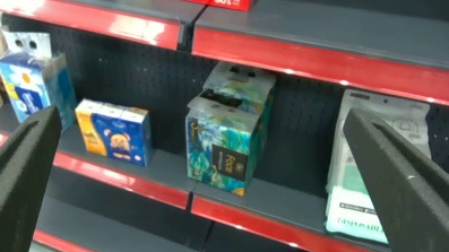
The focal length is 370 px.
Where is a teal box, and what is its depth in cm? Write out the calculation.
Position in the image: (35, 76)
Opposite edges: (11, 98), (71, 82)
Apparent size = √((71 − 11)² + (98 − 82)²) = 62 px
Physical size ≈ 14.6 cm
Depth = focal length × physical size / apparent size = 370 × 14.6 / 62 = 87.1 cm
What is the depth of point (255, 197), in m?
0.79
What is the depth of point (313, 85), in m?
0.82
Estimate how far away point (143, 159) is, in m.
0.83
